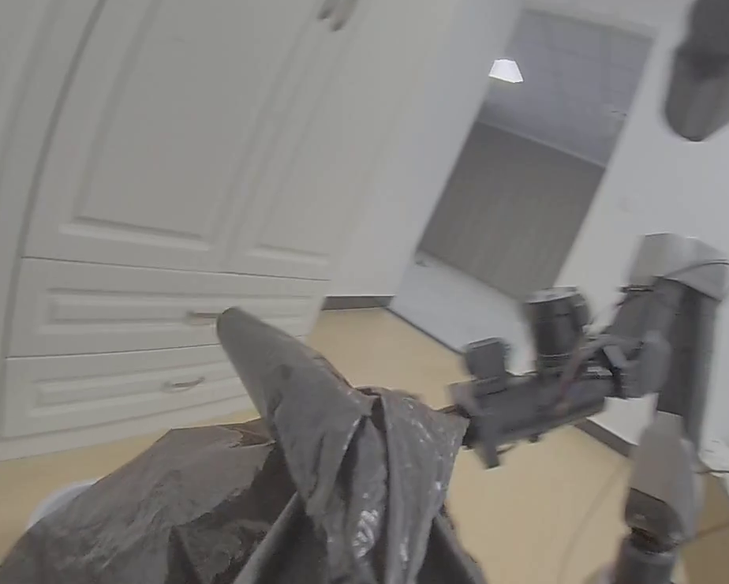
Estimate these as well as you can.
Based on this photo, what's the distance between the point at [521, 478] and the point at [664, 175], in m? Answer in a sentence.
From the point at [521, 478] to the point at [664, 175] it is 1.77 m.
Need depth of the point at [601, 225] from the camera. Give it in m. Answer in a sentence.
Relative to the camera, the point at [601, 225] sits at a depth of 2.11 m.
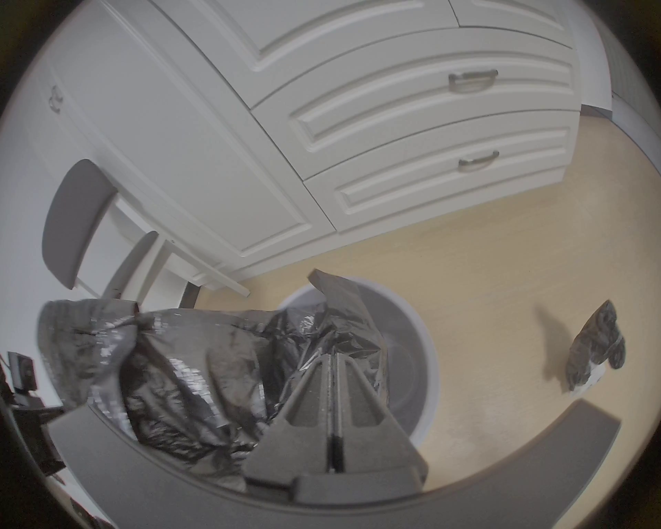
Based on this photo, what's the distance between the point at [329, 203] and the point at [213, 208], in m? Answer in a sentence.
From the point at [329, 203] to the point at [213, 208] it is 0.32 m.
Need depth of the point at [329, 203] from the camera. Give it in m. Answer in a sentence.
Relative to the camera, the point at [329, 203] sits at a depth of 0.42 m.
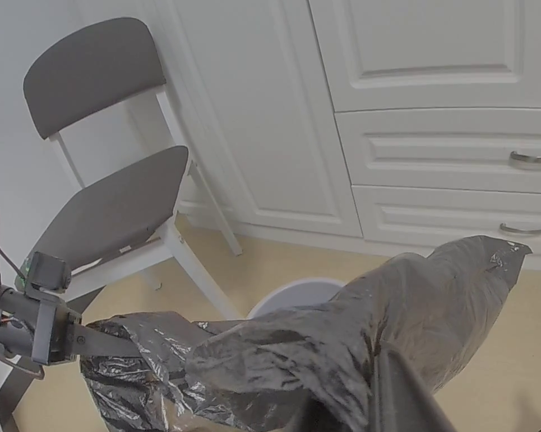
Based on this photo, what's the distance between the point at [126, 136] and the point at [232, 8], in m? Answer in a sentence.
From the point at [126, 136] to the point at [232, 8] it is 0.67 m.
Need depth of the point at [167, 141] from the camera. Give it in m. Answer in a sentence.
Relative to the camera, the point at [167, 141] sits at a depth of 0.94 m.
